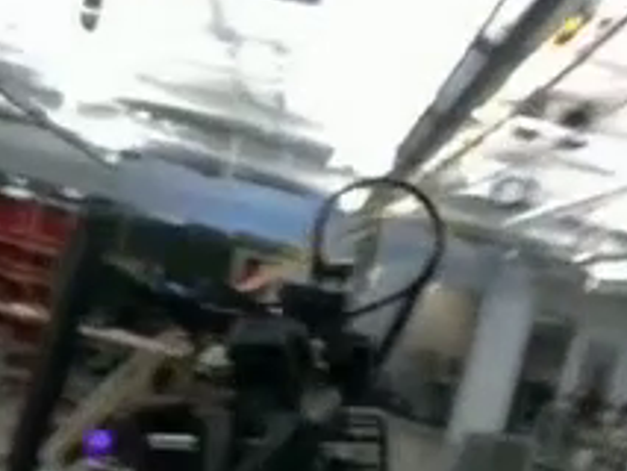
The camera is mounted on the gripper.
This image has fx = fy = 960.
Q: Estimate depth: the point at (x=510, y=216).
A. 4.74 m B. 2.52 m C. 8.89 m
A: A
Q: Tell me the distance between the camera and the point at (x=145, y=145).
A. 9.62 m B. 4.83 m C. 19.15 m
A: B
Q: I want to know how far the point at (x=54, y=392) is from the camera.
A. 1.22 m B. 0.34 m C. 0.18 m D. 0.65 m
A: A
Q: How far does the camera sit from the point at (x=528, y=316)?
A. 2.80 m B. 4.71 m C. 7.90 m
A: B
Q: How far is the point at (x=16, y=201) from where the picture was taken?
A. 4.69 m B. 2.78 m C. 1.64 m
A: A
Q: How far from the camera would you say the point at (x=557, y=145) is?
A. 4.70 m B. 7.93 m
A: A
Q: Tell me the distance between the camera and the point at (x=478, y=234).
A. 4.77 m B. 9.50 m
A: A
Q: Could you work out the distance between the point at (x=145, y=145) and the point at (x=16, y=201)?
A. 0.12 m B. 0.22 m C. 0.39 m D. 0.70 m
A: D
